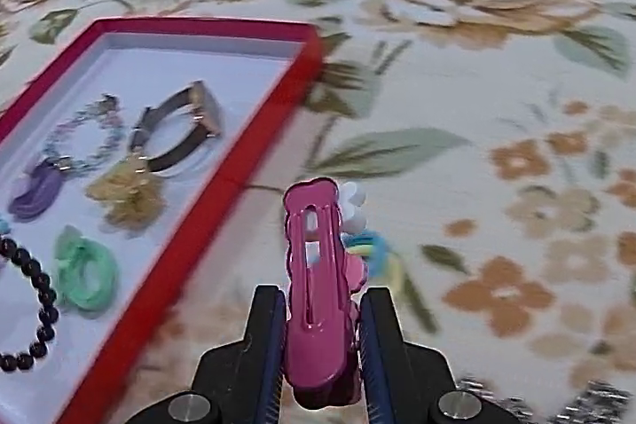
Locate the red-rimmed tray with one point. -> column 208, row 210
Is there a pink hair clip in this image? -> Yes
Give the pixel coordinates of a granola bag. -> Not in the image
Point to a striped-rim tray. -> Not found
